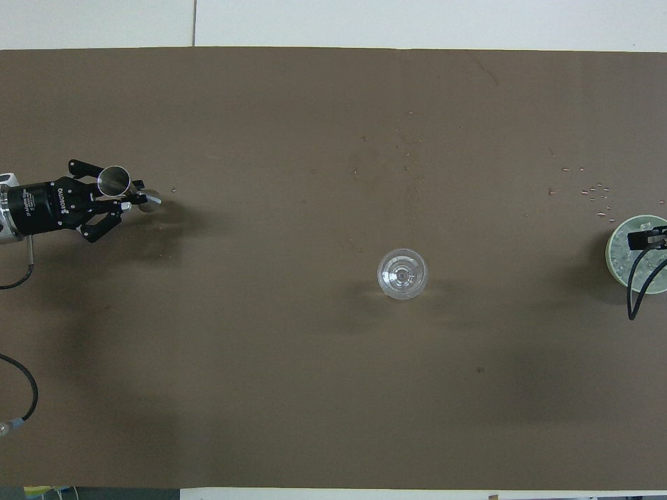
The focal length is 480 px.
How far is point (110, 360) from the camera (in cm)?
83.5
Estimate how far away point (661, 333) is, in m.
0.841
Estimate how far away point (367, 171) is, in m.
0.877
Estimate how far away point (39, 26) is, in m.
0.919
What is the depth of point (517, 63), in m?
0.894
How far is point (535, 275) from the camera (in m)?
0.851
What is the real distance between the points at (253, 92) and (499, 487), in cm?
83.2
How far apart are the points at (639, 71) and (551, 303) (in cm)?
46.5
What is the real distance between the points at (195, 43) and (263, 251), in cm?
42.2
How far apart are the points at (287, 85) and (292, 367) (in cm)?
51.8
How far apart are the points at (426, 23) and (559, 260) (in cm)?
51.3
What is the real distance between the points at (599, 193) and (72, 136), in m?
0.979
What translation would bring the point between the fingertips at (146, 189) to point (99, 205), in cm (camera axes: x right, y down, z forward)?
-5.1, 3.0, -4.2
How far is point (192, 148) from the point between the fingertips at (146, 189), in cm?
14.1
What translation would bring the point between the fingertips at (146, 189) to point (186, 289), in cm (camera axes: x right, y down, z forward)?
3.5, 16.8, 7.1
